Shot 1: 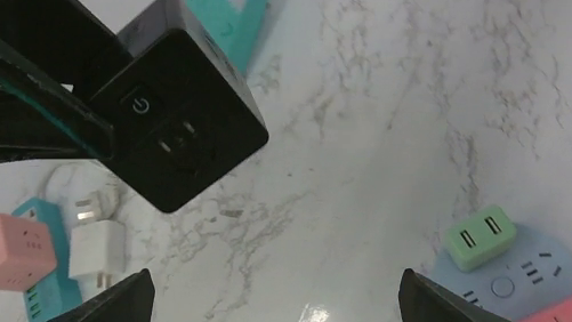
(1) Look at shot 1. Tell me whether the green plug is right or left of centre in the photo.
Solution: right
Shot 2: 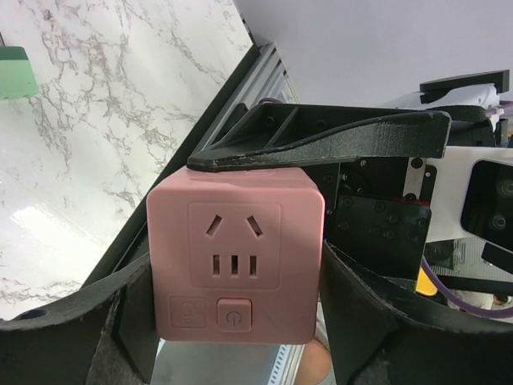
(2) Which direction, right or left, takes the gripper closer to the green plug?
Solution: left
